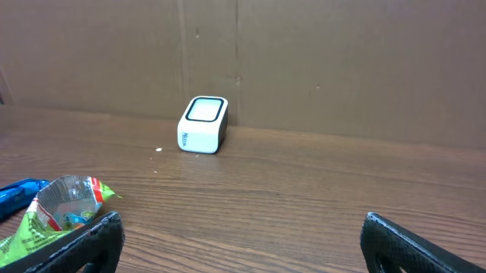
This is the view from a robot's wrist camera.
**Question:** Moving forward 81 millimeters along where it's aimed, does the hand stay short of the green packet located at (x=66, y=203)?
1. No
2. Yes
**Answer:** 2.

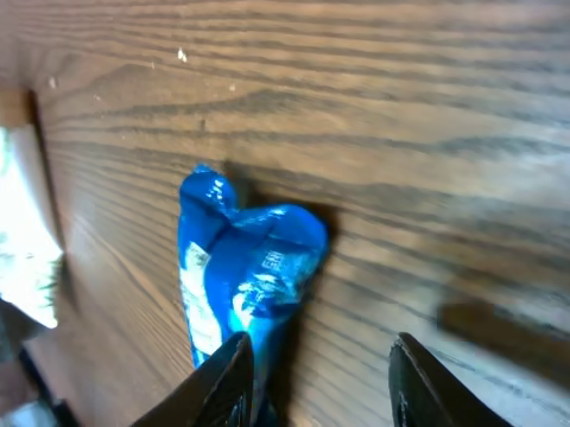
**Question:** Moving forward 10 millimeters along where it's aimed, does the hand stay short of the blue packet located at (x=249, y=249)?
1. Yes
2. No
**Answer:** 1.

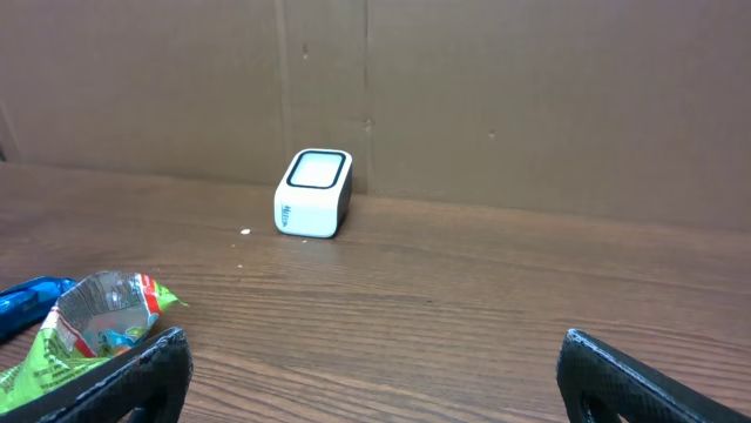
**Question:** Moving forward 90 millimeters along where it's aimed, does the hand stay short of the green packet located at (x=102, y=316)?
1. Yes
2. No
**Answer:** 1.

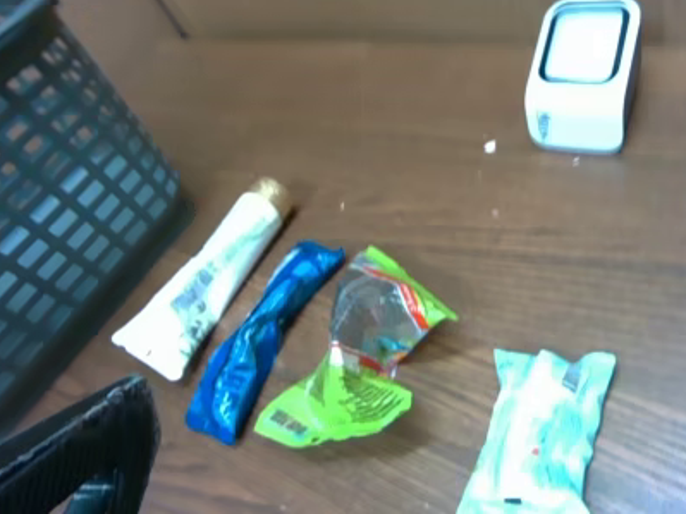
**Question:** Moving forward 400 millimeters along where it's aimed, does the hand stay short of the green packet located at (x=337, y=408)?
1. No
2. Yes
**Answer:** 1.

